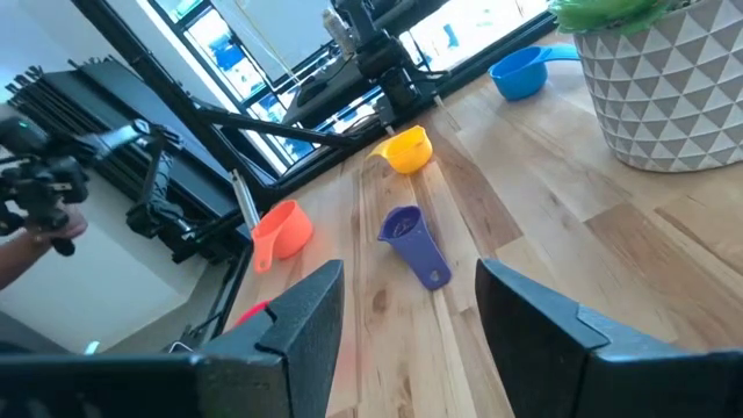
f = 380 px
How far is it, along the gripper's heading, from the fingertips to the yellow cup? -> About 43.7 centimetres.
